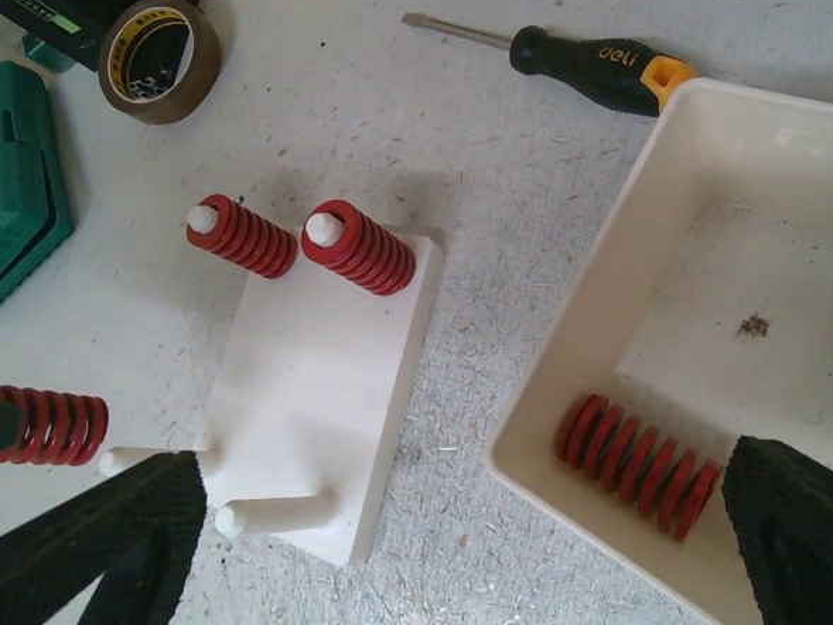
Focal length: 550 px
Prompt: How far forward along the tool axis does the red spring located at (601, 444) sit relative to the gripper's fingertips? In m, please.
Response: 0.081 metres

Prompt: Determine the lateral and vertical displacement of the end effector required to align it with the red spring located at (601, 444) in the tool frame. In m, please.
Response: right by 0.053 metres / down by 0.069 metres

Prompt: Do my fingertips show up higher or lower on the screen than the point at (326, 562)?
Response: higher

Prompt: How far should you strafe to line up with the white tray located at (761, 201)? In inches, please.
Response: right by 4.8 inches

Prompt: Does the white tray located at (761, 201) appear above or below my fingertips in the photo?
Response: above

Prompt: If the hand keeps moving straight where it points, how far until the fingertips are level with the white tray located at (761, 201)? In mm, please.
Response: 139 millimetres

